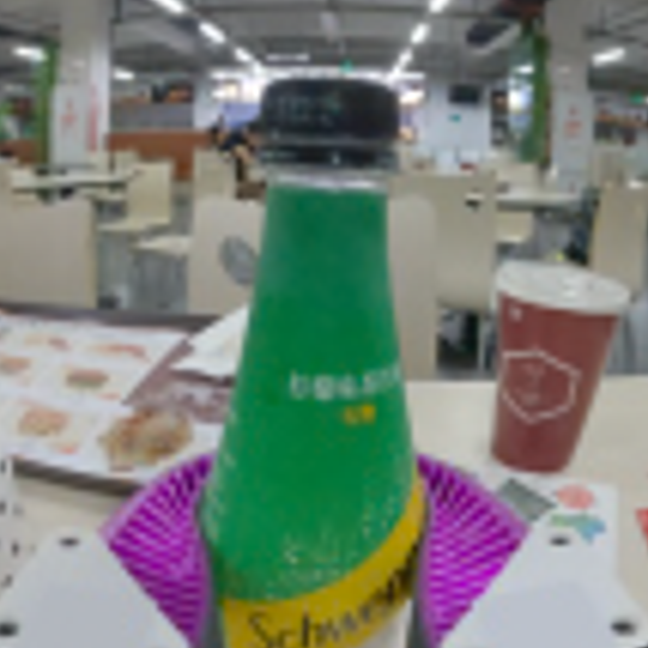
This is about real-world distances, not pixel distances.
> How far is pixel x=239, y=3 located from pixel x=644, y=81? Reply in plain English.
Measured in 3D, the distance from pixel x=239, y=3 to pixel x=644, y=81 is 6.04 meters.
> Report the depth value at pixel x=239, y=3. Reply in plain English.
The distance from the camera to pixel x=239, y=3 is 6.19 meters.
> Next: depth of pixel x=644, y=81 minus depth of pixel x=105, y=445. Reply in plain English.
Pixel x=644, y=81 sits deeper in the scene than pixel x=105, y=445, by 5.81 meters.
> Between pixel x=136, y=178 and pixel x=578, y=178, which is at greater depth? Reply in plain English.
Ranking pixel x=136, y=178 and pixel x=578, y=178 by depth, the farther comes out as pixel x=578, y=178.
